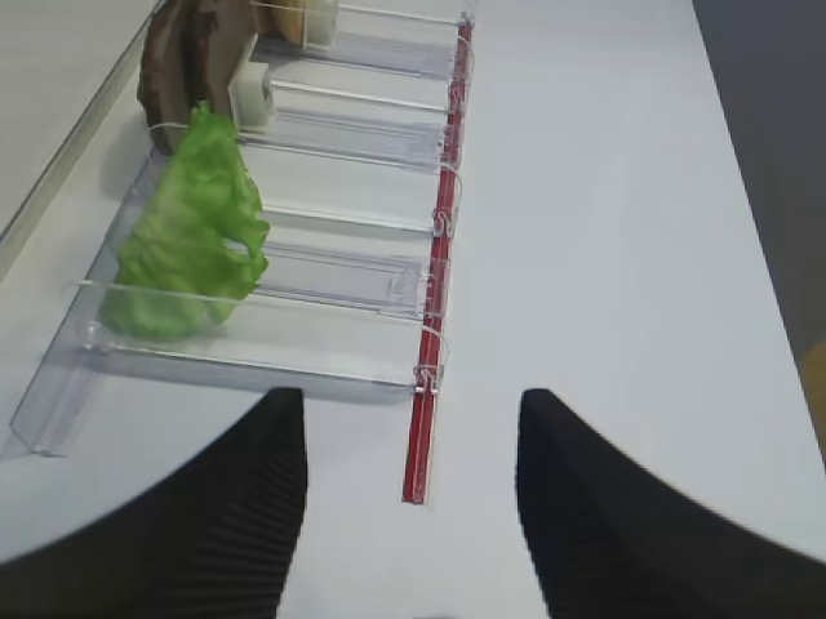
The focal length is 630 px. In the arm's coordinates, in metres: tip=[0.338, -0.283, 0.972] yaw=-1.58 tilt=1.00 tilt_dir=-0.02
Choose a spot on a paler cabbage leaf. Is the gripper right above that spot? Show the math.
Paler cabbage leaf: pixel (187, 231)
Going straight down, the gripper lands at: (399, 592)
Gap right in the image ~ -0.102 m
Gap up in the image ~ 0.142 m
Image right, in the arm's axes = (cos(yaw), sin(yaw)) = (cos(-1.58), sin(-1.58)) = (-0.009, -1.000)
Image up, in the arm's axes = (-sin(yaw), cos(yaw)) = (1.000, -0.009)
Move = gap right * image right + gap up * image up = -0.102 * (-0.009, -1.000) + 0.142 * (1.000, -0.009) = (0.143, 0.101) m
Target = tip + move = (0.338, -0.283) + (0.143, 0.101) = (0.481, -0.182) m
Distance to move = sqrt(0.143**2 + 0.101**2) = 0.175 m
Lined up (within 0.02 m)? 0.175 >= 0.02, so no
